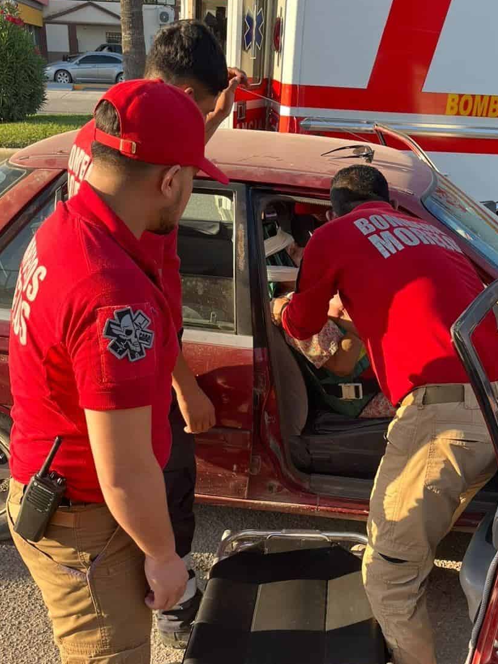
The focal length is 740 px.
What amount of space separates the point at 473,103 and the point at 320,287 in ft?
12.0

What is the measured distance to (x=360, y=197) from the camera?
2.48m

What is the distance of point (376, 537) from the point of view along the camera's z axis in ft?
7.11

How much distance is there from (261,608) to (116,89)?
169cm

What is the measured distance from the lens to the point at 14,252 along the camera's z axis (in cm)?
280

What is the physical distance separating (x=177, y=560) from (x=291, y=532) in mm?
1168

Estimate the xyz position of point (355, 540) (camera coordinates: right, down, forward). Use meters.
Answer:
(0.40, 0.78, 2.70)

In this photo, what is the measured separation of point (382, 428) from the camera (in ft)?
9.63

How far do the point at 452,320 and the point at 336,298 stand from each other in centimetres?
82

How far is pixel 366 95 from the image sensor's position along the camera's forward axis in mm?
5232

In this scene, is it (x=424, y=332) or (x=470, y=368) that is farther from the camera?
(x=424, y=332)

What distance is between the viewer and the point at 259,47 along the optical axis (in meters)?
5.77

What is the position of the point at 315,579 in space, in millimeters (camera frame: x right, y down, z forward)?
(234, 874, 2552)

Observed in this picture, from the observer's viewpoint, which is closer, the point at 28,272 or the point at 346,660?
the point at 28,272

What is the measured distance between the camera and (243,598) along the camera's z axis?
2.46m

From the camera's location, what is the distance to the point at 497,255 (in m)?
2.88

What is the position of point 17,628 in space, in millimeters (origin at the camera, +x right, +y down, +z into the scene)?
(-855, 1094, 2681)

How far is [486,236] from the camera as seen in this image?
9.81 ft

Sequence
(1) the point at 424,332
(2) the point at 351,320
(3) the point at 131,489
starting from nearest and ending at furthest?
(3) the point at 131,489 → (1) the point at 424,332 → (2) the point at 351,320

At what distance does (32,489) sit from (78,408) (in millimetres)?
215

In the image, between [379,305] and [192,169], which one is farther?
[379,305]

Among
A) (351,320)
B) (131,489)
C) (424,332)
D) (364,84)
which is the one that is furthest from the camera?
(364,84)

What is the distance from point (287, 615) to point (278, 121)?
387 centimetres
